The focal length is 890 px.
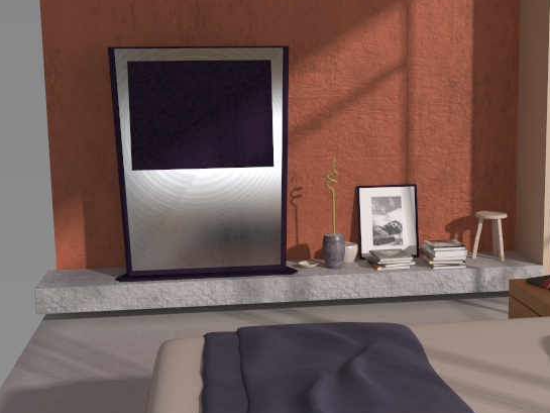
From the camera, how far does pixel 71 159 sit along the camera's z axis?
21.5 feet

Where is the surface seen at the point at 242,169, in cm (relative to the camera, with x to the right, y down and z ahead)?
(-22, -26, 621)

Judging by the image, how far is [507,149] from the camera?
22.4ft

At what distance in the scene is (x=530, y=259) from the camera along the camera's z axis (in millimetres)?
6596

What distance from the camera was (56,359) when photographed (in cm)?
542

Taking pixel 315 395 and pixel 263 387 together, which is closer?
pixel 315 395

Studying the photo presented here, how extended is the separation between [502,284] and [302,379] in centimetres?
355

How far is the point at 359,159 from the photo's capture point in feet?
22.1

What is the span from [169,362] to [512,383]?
131 centimetres

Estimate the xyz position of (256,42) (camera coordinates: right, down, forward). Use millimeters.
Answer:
(-129, -1186, 6533)

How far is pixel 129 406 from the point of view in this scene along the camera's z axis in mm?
4620

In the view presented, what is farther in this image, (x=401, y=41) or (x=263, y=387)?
(x=401, y=41)

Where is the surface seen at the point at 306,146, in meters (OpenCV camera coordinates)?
(0.23, -0.44, 6.67)

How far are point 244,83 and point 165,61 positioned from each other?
552 millimetres

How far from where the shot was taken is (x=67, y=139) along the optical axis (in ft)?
21.4

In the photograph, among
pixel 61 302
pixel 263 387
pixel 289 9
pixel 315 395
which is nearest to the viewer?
pixel 315 395

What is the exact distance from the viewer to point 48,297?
6089 millimetres

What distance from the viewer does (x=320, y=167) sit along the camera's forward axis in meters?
6.70

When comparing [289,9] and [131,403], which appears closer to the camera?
[131,403]

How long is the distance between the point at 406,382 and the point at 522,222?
394cm

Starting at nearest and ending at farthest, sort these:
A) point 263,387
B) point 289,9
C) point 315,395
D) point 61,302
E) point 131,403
point 315,395 → point 263,387 → point 131,403 → point 61,302 → point 289,9

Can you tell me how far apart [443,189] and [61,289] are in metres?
2.90

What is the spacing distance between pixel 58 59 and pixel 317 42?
1.85 metres
